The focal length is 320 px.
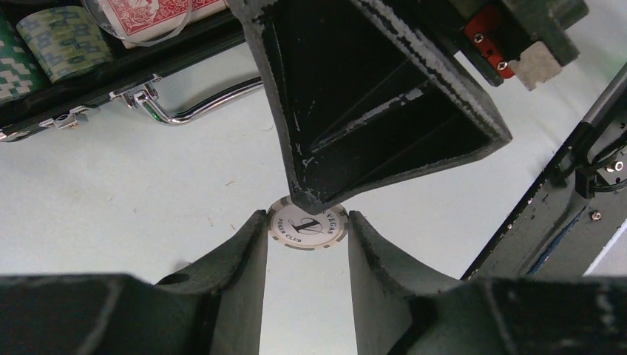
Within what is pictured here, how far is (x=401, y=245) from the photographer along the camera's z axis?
303 mm

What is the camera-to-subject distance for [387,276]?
7.3 centimetres

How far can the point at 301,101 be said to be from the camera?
3.62 inches

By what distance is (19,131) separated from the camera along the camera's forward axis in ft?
0.632

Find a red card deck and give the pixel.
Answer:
(159, 11)

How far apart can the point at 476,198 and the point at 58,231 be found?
36.0cm

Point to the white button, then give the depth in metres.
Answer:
[308, 225], 0.151 metres

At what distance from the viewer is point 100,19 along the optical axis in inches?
7.64

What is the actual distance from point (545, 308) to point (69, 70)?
235mm

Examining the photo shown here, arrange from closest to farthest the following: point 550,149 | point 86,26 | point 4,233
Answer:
point 86,26, point 4,233, point 550,149

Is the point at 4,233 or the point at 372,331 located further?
the point at 4,233

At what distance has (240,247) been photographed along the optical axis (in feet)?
0.317

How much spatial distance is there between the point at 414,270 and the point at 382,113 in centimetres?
4.2

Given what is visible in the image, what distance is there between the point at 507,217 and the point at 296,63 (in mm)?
319

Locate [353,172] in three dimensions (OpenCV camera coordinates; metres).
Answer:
(0.012, -0.002, 0.106)

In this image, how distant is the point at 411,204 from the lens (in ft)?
0.974

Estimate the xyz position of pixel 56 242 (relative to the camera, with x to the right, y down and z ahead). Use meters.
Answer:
(-0.197, 0.049, 0.239)

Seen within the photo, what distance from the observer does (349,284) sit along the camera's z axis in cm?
29.8
